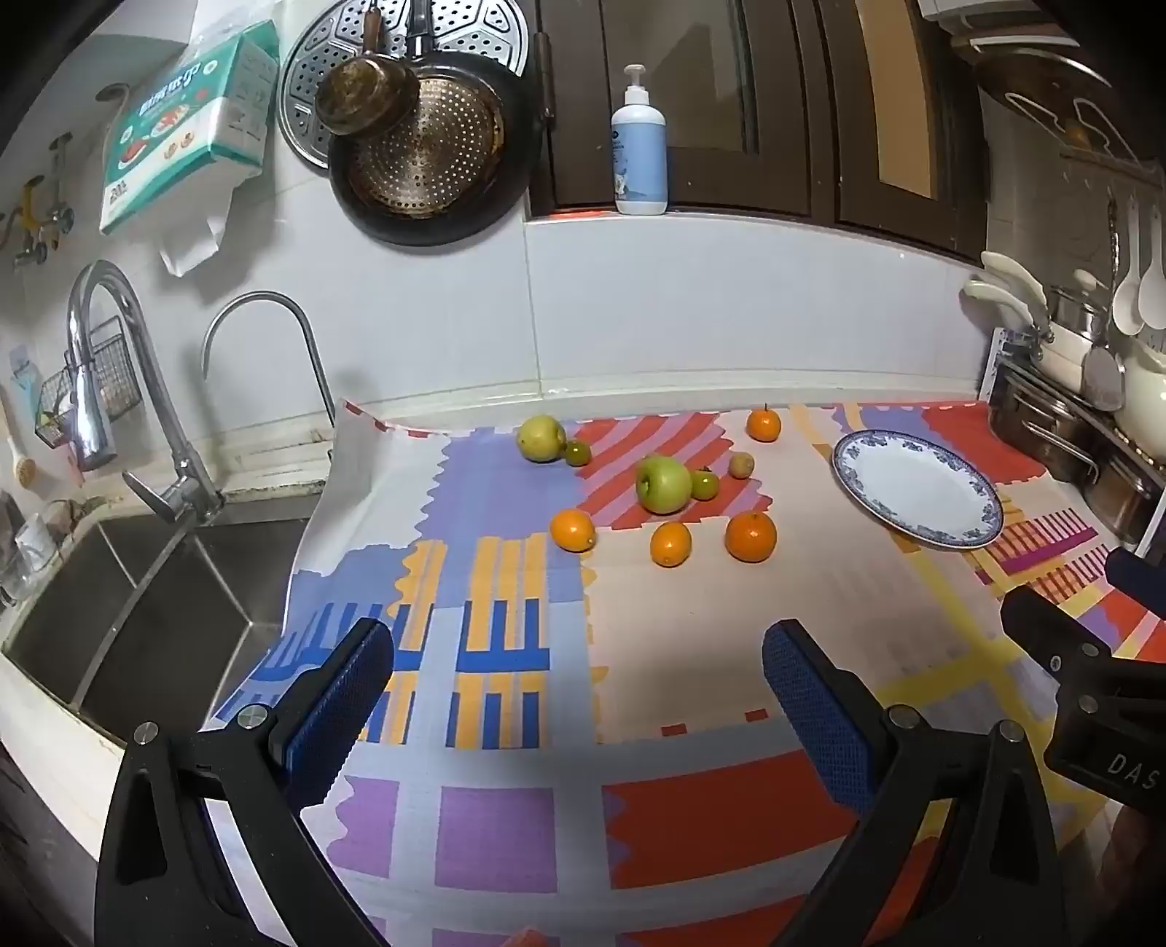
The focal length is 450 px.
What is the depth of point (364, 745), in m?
0.22
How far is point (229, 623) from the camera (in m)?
0.48
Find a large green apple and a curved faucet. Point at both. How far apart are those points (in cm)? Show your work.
Large green apple: pixel (662, 478), depth: about 36.7 cm
Curved faucet: pixel (289, 304), depth: about 33.8 cm
Gap in the image plane: about 38.6 cm
Depth gap = 36.7 - 33.8 = 2.9 cm
Total distance = sqrt(gap in the image plane^2 + depth gap^2) = sqrt(38.6^2 + 2.9^2) = 38.7 cm
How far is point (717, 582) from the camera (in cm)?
31.8
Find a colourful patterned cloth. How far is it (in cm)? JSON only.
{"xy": [576, 757], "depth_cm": 21.6}
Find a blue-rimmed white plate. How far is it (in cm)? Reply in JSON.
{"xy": [920, 488], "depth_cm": 38.6}
